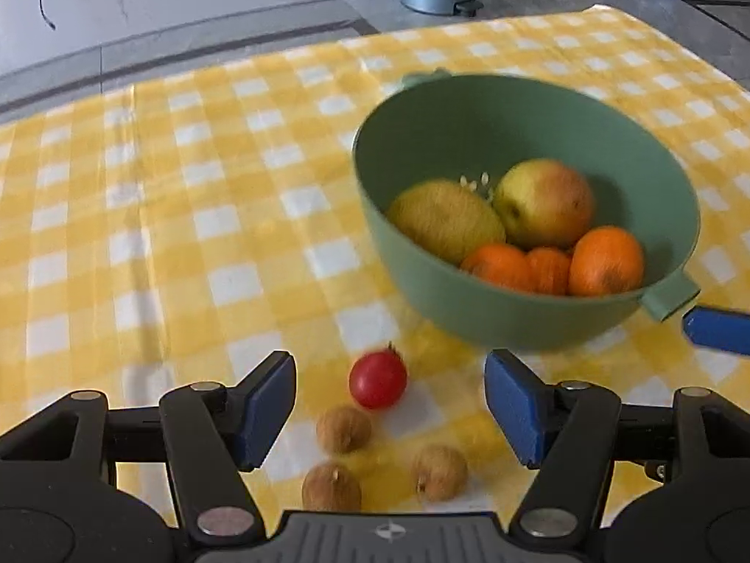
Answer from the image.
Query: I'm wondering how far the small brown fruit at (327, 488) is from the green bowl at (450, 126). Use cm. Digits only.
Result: 24.3
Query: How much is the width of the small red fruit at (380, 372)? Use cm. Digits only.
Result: 2.9
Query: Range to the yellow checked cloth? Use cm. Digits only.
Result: 33.8
